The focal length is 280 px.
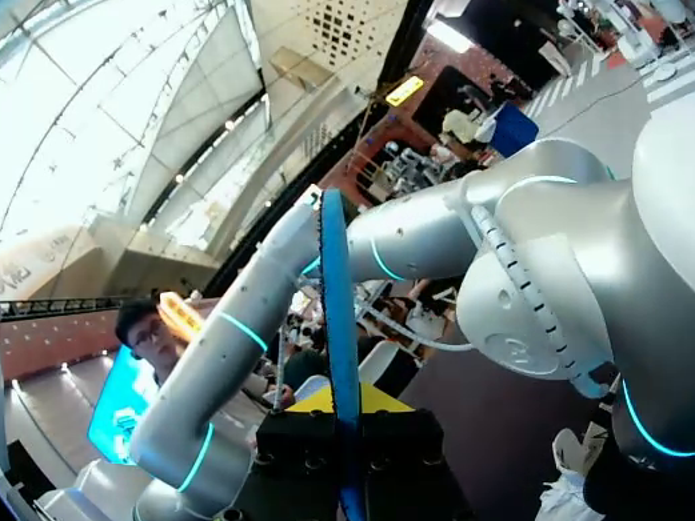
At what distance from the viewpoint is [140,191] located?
4.25 metres

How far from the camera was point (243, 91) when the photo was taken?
492.5 cm

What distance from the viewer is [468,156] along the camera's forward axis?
487.8 cm

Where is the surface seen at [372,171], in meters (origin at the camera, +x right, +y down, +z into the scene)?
(0.669, -2.397, 7.246)

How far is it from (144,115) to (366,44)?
16.176 feet

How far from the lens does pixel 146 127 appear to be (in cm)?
352.9

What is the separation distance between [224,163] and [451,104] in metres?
5.40

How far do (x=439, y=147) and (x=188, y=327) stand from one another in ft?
17.79

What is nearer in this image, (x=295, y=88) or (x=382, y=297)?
(x=382, y=297)

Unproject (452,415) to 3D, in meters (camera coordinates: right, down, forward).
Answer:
(0.267, 0.387, 0.596)

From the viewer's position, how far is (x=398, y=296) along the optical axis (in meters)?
2.34

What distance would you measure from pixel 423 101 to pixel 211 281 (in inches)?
282.62

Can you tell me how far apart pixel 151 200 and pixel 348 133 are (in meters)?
5.26

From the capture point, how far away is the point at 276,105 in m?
5.90

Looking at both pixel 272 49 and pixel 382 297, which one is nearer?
pixel 382 297

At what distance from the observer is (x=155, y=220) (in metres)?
4.92

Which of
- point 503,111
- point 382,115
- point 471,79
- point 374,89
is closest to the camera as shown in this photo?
point 503,111

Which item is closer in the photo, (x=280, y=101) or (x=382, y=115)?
(x=280, y=101)

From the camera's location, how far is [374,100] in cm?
646.4

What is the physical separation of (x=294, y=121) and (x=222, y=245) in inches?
142.23

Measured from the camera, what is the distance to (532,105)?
14.207 ft

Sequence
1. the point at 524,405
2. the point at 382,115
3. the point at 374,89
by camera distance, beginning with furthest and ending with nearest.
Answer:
the point at 382,115, the point at 374,89, the point at 524,405

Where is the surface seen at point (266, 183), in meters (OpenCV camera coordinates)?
(-2.001, -1.929, 6.572)
